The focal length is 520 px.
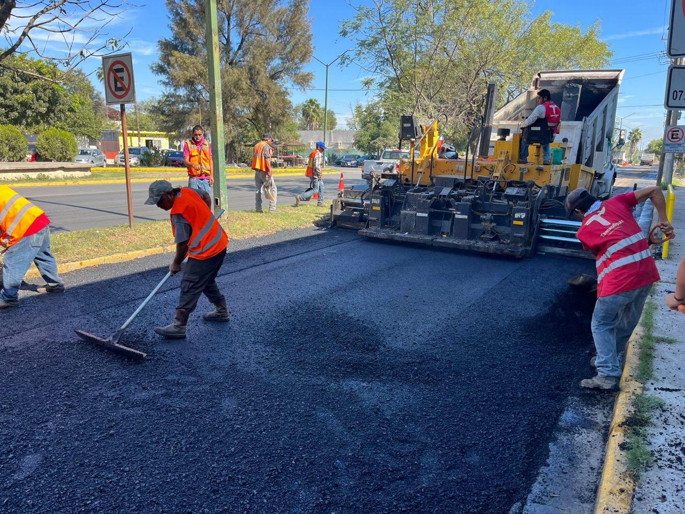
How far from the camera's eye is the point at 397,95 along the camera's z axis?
14133mm

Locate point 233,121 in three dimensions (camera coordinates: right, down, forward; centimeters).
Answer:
(-737, -918, 3528)

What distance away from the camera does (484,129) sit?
859cm

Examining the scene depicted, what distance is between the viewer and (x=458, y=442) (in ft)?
10.3

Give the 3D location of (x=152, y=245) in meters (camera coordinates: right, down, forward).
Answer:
(-2.86, -0.17, 7.86)

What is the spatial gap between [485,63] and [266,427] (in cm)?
1367

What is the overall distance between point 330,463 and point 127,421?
1.35 metres

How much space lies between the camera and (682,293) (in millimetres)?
2502

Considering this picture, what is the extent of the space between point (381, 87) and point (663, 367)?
12.0 m

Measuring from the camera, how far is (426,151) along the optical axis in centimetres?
966

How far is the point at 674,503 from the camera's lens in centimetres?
244

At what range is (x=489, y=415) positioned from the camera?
3453mm

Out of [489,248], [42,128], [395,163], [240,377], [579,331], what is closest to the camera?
[240,377]

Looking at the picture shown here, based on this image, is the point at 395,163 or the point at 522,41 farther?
the point at 395,163

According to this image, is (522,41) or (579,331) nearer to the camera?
(579,331)

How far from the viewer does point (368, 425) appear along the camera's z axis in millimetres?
3301

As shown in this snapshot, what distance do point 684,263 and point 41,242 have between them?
5.59m

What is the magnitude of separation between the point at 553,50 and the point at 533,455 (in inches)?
1244

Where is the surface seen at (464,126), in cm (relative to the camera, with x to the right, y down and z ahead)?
(391, -419, 1667)

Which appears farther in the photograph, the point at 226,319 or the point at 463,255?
the point at 463,255

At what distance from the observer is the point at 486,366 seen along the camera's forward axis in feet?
13.8

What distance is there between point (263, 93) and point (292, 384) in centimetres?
3489

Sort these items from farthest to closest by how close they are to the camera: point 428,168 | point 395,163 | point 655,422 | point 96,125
1. point 96,125
2. point 395,163
3. point 428,168
4. point 655,422
